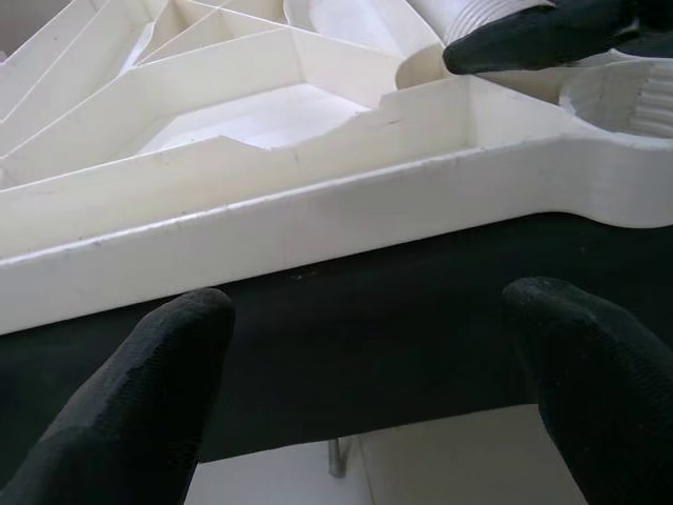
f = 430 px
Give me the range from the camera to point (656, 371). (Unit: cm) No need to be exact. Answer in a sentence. The z-distance from the camera to point (656, 371) is 6 cm.
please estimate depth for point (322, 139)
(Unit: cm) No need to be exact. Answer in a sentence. Relative to the camera, point (322, 139) sits at a depth of 17 cm.
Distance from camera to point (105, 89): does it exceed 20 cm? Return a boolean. True
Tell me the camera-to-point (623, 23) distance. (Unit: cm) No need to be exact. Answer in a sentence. In this image, the depth of point (623, 23) is roughly 14 cm.
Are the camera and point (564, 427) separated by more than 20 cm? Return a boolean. False
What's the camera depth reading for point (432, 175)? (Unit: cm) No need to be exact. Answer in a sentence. Point (432, 175) is at a depth of 14 cm.
